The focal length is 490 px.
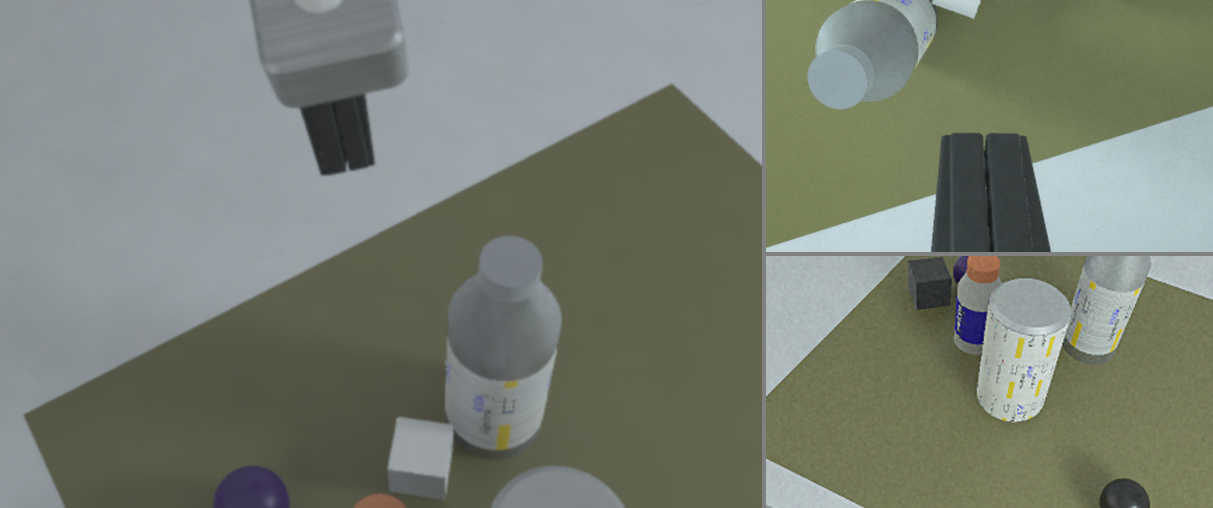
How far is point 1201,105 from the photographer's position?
1.338 ft

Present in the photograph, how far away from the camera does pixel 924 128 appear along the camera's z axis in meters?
0.422

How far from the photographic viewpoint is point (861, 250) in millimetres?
474

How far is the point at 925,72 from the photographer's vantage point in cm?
40.2

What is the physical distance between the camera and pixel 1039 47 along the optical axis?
39.3cm

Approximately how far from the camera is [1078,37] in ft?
1.276
